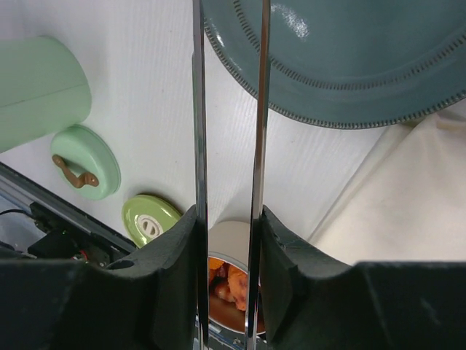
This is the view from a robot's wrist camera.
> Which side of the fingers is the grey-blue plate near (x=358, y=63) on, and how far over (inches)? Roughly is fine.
Right: 3 inches
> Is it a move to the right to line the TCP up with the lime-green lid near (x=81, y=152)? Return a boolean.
False
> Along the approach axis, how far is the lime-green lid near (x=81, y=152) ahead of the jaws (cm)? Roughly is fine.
17 centimetres
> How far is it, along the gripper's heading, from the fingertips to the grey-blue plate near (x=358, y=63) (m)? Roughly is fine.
0.10 metres
